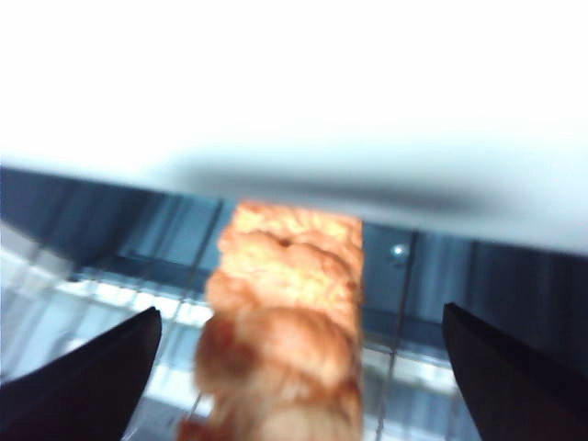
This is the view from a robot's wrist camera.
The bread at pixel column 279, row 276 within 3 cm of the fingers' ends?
yep
